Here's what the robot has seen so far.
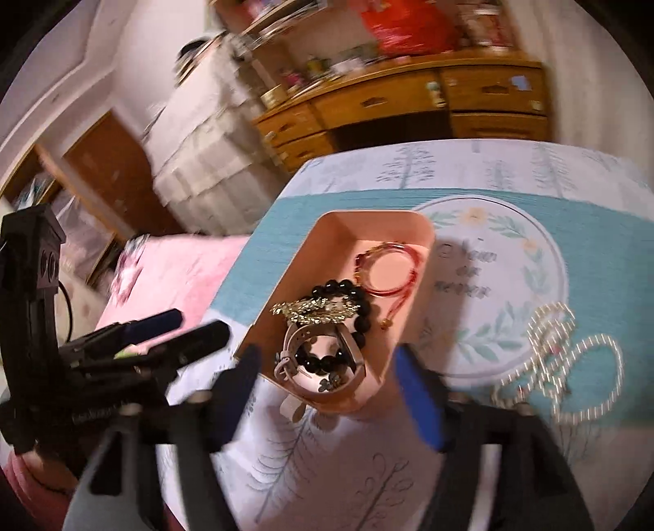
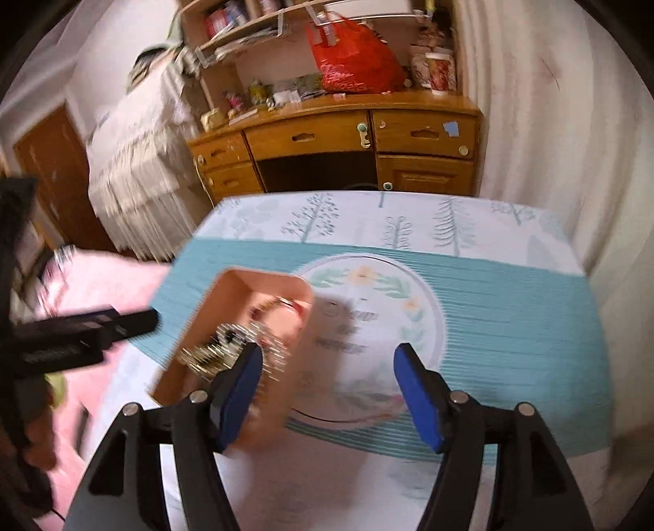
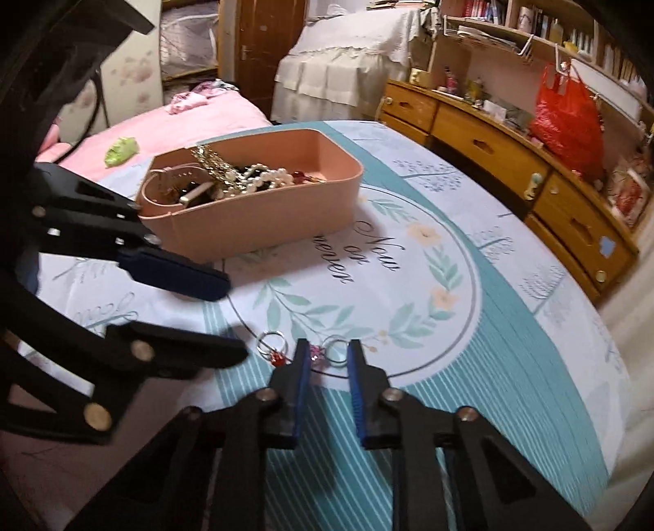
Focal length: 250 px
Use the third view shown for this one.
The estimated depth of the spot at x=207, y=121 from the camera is 0.802m.
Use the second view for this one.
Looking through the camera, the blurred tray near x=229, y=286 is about 0.283m away.
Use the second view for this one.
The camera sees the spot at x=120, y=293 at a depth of 0.594m.
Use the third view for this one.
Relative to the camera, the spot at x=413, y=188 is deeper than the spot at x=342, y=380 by 0.135m.
